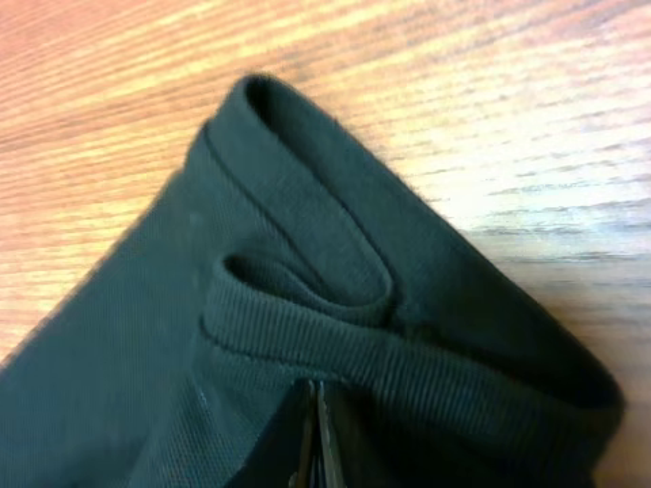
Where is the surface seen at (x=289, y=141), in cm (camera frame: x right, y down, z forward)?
(-1.0, -2.7, 11.6)

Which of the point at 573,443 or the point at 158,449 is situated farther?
the point at 158,449

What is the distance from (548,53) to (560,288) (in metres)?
0.052

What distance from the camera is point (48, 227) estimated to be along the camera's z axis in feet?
0.494

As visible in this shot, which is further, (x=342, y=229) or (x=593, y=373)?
(x=342, y=229)

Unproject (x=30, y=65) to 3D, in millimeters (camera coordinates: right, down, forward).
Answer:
(-119, -72, 173)

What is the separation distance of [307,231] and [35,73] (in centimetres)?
14.1

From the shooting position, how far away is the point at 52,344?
0.138 m

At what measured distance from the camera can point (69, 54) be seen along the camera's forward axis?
0.164 metres

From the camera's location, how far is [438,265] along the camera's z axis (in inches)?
3.83

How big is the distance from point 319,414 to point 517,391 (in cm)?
4.0

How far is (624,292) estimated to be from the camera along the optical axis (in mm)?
85

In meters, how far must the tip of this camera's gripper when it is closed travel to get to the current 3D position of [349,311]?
0.021

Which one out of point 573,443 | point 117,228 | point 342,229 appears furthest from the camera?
point 117,228

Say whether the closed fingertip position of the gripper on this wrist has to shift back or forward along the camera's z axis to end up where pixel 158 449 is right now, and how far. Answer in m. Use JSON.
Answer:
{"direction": "forward", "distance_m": 0.020}

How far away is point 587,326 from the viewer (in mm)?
86

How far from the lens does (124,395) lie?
0.124 meters

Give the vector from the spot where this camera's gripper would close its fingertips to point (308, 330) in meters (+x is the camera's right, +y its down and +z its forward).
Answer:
(-0.002, -0.015, 0.006)

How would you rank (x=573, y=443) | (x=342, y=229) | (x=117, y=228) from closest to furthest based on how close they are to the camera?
(x=573, y=443), (x=342, y=229), (x=117, y=228)

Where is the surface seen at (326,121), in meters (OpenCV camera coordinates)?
(0.000, -0.032, 0.114)

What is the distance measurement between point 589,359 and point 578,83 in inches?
2.27

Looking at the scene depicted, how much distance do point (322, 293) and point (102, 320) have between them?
7.3cm

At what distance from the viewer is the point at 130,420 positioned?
0.122 meters

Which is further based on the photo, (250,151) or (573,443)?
(250,151)

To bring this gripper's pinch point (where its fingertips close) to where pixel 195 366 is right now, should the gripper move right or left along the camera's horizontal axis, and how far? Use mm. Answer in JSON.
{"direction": "left", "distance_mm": 32}

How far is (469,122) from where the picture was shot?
0.102 meters
